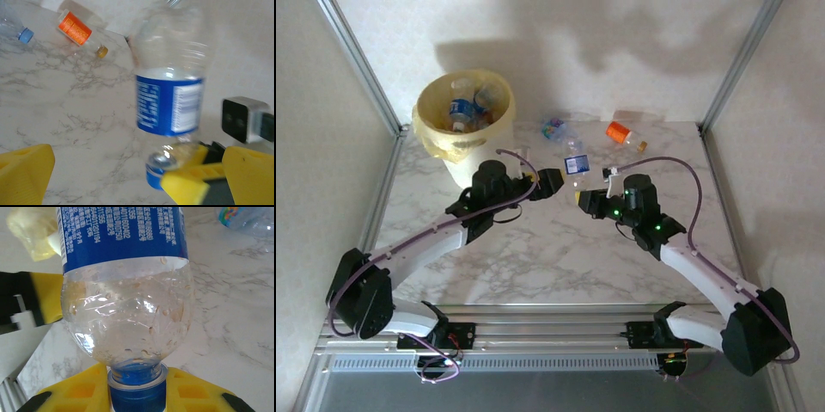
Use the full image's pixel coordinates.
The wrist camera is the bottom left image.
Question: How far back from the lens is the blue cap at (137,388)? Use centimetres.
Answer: Roughly 6.8 centimetres.

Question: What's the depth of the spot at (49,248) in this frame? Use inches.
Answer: Roughly 13.0 inches.

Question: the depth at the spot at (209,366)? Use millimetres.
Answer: Roughly 274 millimetres.

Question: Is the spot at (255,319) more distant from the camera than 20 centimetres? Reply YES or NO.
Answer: YES.

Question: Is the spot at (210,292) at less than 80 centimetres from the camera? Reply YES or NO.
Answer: YES.

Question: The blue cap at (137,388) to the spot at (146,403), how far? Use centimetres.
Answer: Roughly 0.7 centimetres.

